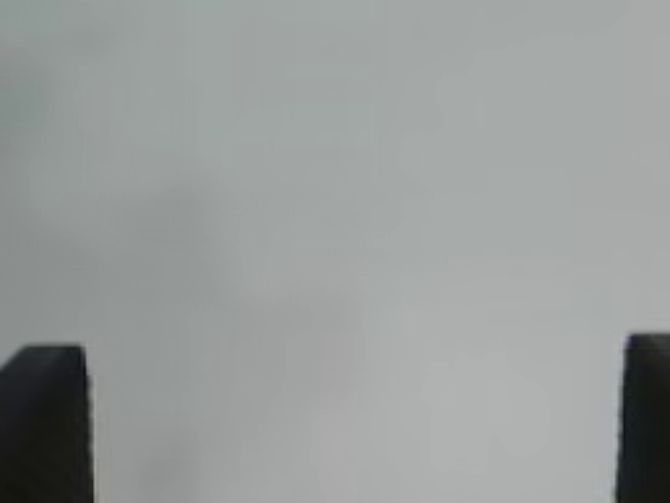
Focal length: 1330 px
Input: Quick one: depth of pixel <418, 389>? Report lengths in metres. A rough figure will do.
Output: About 0.35 m.
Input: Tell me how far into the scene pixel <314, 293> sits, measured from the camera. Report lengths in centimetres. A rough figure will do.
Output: About 37 cm.
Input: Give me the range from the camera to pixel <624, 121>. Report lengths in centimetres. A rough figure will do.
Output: About 40 cm.
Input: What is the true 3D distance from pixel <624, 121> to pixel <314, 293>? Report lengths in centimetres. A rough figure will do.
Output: About 11 cm.
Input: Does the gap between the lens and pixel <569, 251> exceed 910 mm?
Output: Nope.
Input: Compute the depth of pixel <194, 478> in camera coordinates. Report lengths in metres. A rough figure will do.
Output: About 0.34 m.
